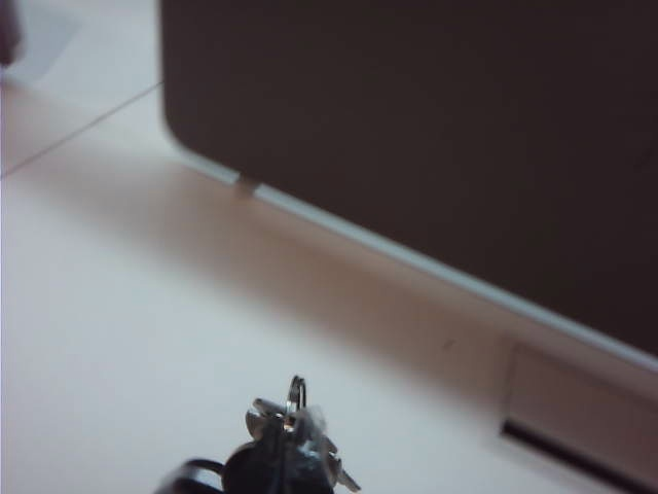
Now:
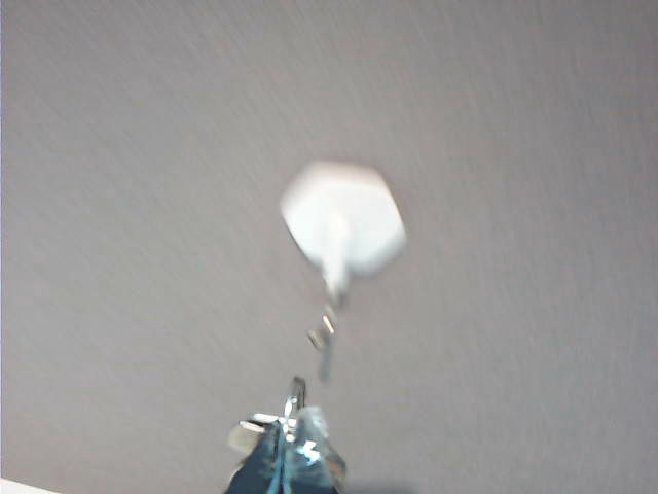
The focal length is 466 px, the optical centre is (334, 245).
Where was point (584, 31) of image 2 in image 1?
out of view
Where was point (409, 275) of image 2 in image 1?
out of view
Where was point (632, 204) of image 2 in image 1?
out of view
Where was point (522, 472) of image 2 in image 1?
out of view
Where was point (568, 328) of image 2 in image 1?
out of view
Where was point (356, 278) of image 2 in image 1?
out of view
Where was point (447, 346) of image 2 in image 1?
out of view
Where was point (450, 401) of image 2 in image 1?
out of view
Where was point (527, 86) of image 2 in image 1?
out of view
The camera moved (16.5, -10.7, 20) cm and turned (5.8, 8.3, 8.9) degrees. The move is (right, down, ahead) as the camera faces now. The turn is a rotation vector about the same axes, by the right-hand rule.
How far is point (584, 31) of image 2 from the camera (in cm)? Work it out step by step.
Same point in image 1: out of view, so can't triangulate
Depth by eye ≈ 9.5 cm
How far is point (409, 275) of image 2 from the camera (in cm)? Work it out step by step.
Same point in image 1: out of view, so can't triangulate
Depth by eye ≈ 14.0 cm
